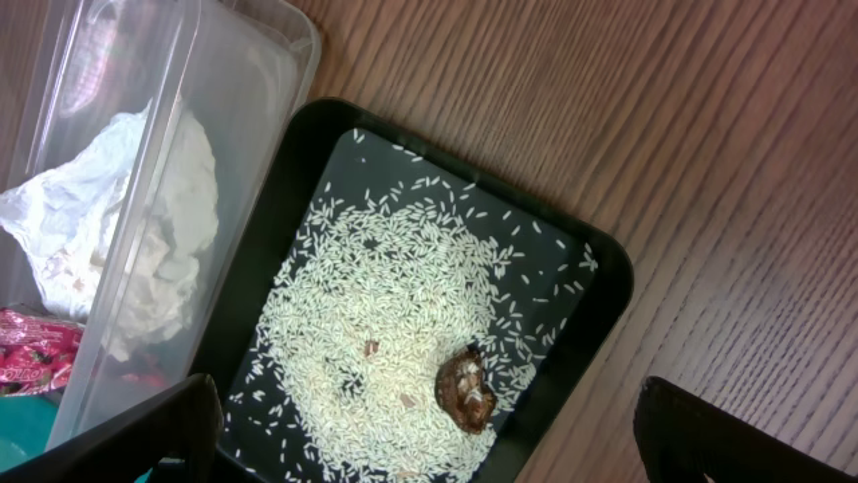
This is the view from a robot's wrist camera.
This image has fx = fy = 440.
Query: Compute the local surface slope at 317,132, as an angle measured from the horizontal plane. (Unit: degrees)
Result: approximately 83 degrees
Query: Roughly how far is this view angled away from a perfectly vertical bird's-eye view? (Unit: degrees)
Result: approximately 14 degrees
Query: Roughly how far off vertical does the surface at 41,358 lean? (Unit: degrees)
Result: approximately 63 degrees
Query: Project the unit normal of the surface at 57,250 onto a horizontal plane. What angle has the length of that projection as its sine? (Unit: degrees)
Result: approximately 7 degrees
